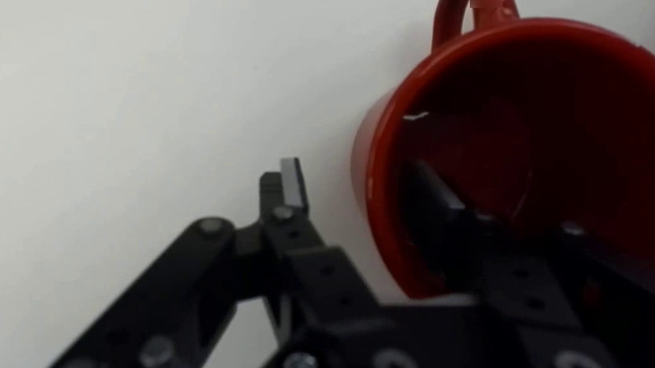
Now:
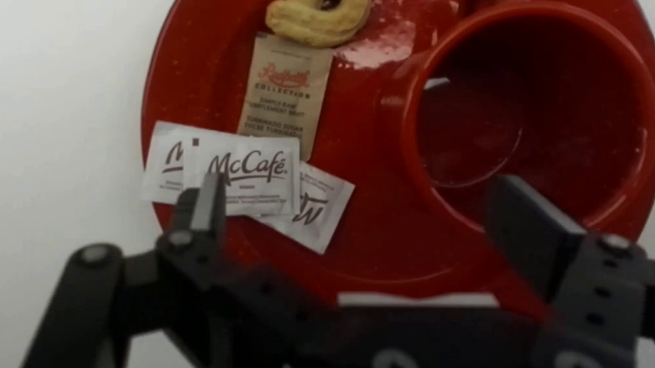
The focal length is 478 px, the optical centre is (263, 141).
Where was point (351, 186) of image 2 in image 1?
out of view
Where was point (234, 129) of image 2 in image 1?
out of view
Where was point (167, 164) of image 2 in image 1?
out of view
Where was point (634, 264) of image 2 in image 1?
on the gripper
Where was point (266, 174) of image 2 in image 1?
out of view
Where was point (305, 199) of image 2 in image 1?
out of view
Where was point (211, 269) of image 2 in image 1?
on the gripper
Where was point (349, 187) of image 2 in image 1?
out of view
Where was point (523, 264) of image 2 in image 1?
on the gripper
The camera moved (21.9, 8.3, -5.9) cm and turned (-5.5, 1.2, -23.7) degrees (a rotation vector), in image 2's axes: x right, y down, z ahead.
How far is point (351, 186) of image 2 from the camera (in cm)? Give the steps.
In image 1: out of view, so can't triangulate
Depth by eye ≈ 26.6 cm
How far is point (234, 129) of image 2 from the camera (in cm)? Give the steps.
In image 1: out of view, so can't triangulate
Depth by eye ≈ 26.6 cm
